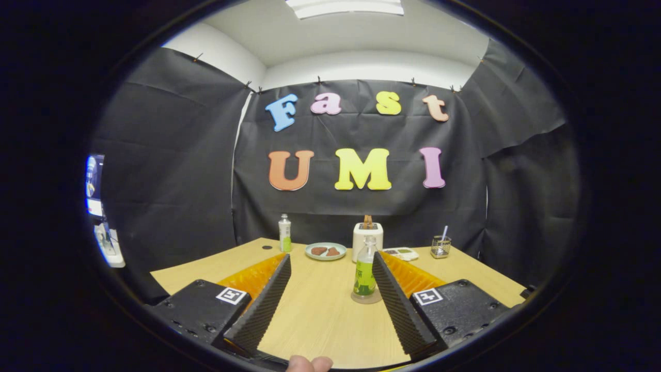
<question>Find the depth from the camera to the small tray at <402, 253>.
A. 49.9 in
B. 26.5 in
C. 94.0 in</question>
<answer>B</answer>
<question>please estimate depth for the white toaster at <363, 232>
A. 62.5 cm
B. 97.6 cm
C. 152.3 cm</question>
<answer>A</answer>
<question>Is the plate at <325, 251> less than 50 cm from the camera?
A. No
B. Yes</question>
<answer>A</answer>
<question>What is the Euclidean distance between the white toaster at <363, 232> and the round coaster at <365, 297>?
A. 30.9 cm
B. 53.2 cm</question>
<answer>A</answer>
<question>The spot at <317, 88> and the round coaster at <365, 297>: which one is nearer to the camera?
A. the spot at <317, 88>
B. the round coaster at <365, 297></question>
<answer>B</answer>
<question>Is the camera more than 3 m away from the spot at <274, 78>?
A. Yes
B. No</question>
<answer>B</answer>
